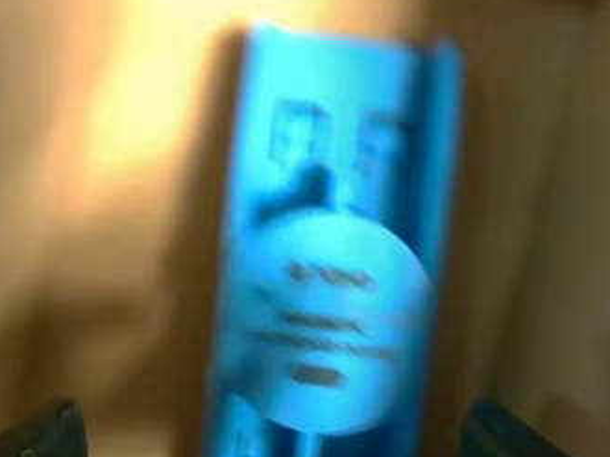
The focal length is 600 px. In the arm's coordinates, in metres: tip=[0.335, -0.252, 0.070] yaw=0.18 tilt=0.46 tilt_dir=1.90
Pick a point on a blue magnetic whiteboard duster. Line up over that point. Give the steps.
Blue magnetic whiteboard duster: at (348, 110)
Where the gripper would land: (275, 361)
Offset right in the picture ≈ 0.017 m
Offset up in the picture ≈ 0.062 m
Picture right, in the arm's axes = (cos(yaw), sin(yaw)) = (cos(0.18), sin(0.18)) = (0.984, 0.179)
Picture up, in the arm's axes = (-sin(yaw), cos(yaw)) = (-0.179, 0.984)
Move = offset right × picture right + offset up × picture up = 0.017 × (0.984, 0.179) + 0.062 × (-0.179, 0.984) = (0.006, 0.064) m
New position = tip + move = (0.335, -0.252) + (0.006, 0.064) = (0.341, -0.188) m
Length of the move = √(0.006² + 0.064²) = 0.064 m
Lined up to begin with (within 0.02 m)? 0.064 ≥ 0.02, so no
